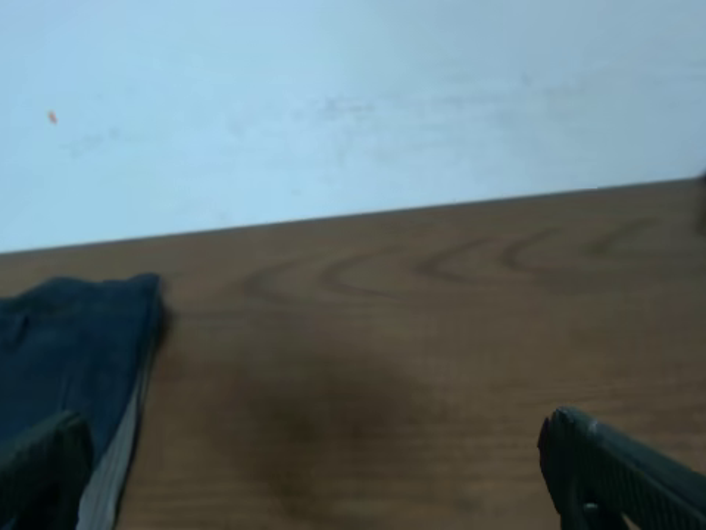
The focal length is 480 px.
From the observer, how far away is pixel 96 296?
1.458 feet

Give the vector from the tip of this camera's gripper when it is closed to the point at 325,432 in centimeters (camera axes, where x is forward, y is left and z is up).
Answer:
(31.4, 1.6, -10.9)

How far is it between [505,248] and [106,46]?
0.462 m

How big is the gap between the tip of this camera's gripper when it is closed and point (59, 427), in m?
0.047

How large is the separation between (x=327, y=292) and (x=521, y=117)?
0.949 ft

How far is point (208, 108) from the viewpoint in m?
0.475

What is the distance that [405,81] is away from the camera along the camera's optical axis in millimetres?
490

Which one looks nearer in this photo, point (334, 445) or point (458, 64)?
point (334, 445)

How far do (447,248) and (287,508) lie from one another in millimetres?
330

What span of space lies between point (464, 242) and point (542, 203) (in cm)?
12.9

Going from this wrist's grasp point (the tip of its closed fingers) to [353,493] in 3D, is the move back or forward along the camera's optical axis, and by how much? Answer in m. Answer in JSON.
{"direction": "forward", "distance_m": 0.279}

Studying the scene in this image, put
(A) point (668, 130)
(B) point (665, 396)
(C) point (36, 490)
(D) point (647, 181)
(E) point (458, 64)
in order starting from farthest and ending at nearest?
(D) point (647, 181) → (A) point (668, 130) → (E) point (458, 64) → (B) point (665, 396) → (C) point (36, 490)

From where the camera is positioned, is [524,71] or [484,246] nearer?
[524,71]

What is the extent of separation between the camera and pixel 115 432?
1.250 ft

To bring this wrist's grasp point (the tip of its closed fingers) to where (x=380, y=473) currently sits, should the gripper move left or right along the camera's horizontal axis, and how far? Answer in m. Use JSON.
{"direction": "right", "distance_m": 0.029}

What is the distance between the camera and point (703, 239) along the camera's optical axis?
574 millimetres

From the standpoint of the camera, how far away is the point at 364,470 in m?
0.387

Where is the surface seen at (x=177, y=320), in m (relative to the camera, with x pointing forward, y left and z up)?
(0.490, 0.185, -0.058)

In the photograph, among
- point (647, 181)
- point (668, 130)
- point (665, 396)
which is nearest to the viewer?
point (665, 396)

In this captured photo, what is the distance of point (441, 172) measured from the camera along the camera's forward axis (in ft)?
1.899

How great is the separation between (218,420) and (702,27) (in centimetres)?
60.7

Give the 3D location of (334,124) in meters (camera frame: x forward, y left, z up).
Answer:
(0.511, 0.021, 0.150)

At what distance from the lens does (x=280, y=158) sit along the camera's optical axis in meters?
0.530

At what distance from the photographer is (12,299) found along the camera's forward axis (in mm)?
452

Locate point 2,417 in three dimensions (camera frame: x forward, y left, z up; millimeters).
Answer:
(346, 270, -117)

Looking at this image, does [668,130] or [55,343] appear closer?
[55,343]

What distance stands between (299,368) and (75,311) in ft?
0.707
